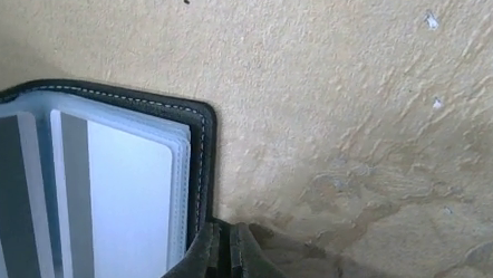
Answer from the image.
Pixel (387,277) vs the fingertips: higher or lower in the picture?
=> lower
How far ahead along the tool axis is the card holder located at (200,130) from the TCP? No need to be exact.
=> 1 inch
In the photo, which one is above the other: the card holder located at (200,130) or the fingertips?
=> the card holder located at (200,130)
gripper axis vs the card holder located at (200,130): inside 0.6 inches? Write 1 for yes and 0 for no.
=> 0
